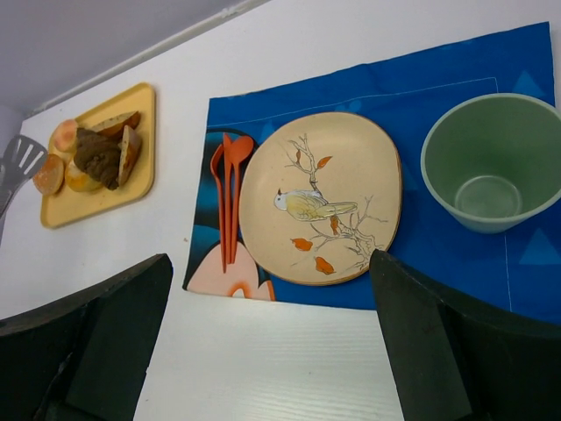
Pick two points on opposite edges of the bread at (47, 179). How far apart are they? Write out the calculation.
True size ~ 7.5 cm
Edge pixels: (40, 192), (61, 159)
Apparent size = sqrt((61 - 40)**2 + (192 - 159)**2) = 39 px
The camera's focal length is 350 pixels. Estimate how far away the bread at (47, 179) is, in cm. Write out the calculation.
Distance = focal length * true size / apparent size = 350 * 7.5 / 39 = 67.3 cm
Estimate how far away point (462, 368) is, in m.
0.07
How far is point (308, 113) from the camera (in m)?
0.44
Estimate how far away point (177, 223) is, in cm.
51.4
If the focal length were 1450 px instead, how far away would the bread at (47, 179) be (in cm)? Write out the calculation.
Distance = focal length * true size / apparent size = 1450 * 7.5 / 39 = 278.8 cm
